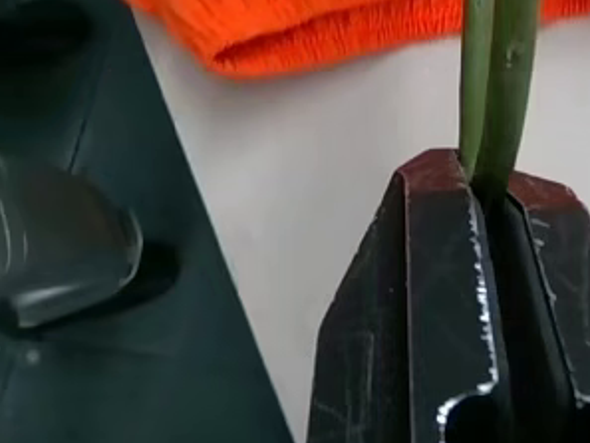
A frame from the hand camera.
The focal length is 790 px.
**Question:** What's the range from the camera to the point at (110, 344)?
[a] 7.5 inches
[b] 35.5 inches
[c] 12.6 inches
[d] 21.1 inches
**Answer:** b

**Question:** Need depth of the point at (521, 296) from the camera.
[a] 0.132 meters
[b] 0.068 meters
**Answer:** b

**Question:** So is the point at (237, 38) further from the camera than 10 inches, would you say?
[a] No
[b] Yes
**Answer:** a

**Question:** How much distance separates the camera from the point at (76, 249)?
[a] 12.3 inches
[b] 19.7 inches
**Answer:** b

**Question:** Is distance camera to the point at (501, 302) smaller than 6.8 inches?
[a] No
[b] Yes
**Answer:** b

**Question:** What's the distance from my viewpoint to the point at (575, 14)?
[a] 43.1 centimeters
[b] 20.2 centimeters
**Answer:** b

